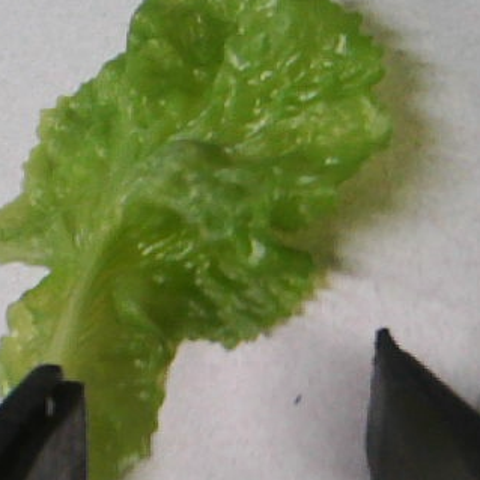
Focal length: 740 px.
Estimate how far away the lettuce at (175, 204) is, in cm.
19.2
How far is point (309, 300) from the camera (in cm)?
18.9
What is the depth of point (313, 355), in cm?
18.4
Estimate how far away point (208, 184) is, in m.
0.179
